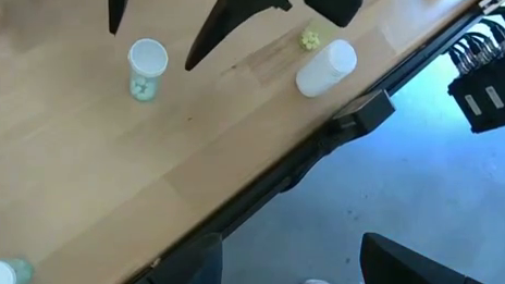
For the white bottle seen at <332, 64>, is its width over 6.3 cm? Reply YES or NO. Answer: NO
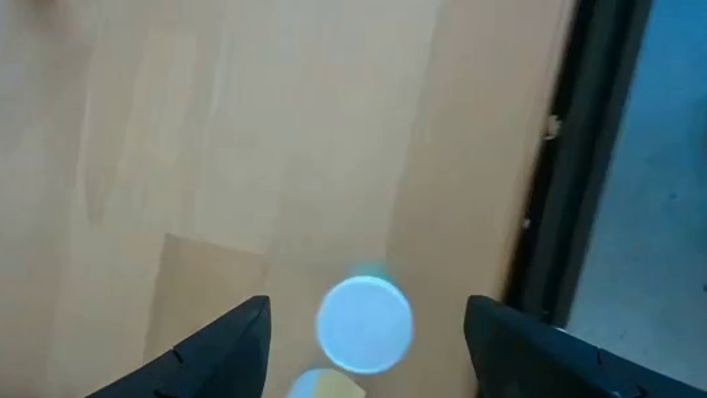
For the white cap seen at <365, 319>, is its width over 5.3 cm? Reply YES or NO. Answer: NO
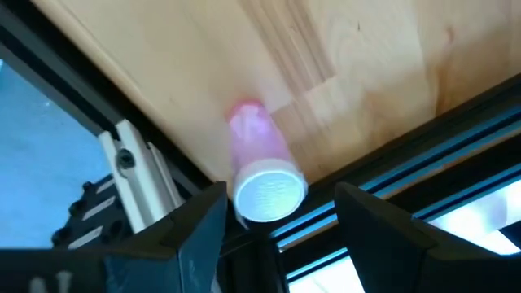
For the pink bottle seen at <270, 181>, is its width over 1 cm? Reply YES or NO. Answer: YES
